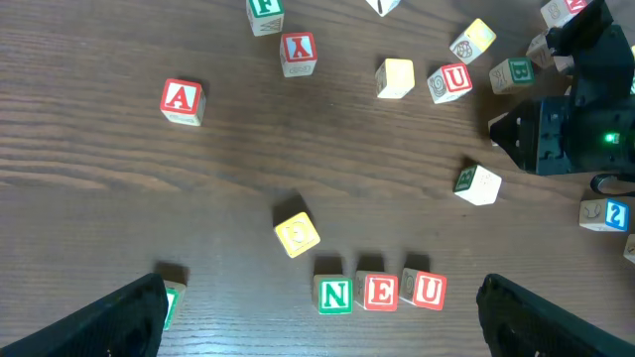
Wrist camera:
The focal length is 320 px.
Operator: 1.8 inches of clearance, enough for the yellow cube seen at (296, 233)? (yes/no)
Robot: Yes.
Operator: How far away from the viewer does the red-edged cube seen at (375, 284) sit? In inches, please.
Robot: 11.2 inches.
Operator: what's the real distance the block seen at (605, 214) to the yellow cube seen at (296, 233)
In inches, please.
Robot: 13.2 inches.
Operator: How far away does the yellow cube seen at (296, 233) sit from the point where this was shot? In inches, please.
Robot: 11.0 inches.
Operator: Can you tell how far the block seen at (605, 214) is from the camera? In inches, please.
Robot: 13.6 inches.
